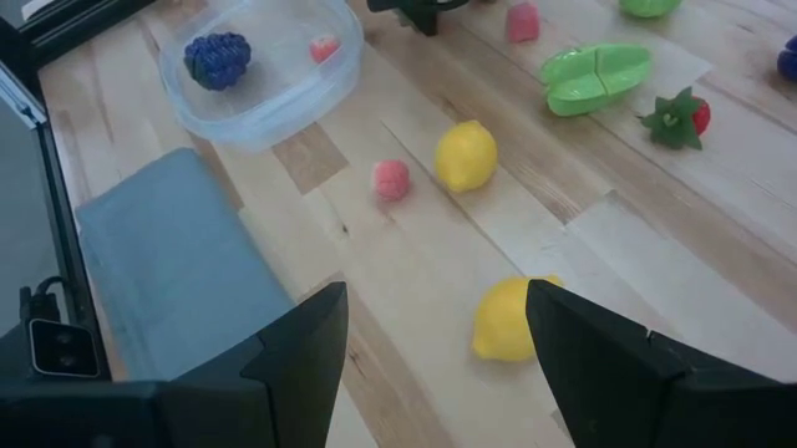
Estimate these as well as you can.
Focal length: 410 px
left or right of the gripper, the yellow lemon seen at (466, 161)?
right
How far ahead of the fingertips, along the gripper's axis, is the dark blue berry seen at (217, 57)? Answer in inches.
~11.8 inches
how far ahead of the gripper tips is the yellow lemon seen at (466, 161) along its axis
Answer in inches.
~6.7 inches
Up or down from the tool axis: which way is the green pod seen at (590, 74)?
up
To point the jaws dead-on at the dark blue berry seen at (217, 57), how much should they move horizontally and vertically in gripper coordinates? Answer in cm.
left: 17.8 centimetres and up: 7.0 centimetres
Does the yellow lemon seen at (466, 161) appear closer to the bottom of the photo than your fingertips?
no
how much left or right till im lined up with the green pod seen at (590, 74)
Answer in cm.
right: 12.1 centimetres
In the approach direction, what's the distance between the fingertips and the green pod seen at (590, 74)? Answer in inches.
~8.0 inches
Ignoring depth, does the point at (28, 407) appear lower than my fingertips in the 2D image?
yes
